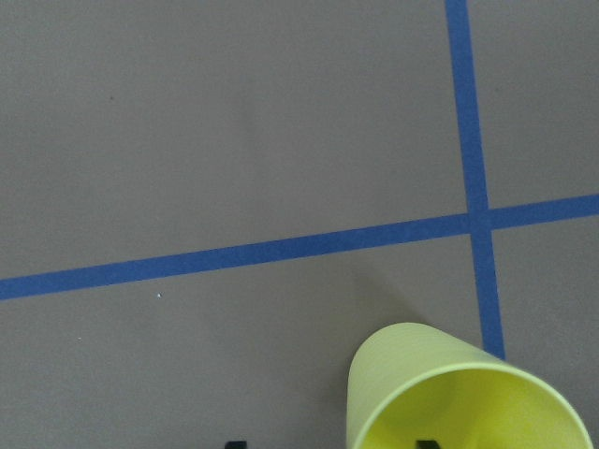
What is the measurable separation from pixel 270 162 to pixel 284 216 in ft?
0.086

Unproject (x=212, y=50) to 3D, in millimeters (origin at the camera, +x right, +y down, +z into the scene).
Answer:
(-40, -81, 199)

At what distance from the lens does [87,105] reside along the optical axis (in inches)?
7.90

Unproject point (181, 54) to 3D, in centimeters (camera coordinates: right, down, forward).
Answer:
(-5.4, -7.9, 19.9)

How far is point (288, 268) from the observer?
20.8 cm

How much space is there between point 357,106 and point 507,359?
0.467 ft

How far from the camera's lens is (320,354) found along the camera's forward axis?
0.211 metres

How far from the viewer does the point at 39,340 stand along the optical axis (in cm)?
21.0

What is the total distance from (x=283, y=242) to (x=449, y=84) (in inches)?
4.19

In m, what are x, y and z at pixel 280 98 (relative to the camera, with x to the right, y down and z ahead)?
(-0.009, -0.059, 0.201)

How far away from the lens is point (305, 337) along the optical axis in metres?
0.210

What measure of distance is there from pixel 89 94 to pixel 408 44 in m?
0.148

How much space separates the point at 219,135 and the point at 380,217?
0.085 meters

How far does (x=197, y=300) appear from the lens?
0.209 meters

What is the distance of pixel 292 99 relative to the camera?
201 millimetres

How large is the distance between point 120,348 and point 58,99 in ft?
0.395

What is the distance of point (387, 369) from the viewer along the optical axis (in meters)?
0.165

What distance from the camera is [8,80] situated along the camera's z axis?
0.199m
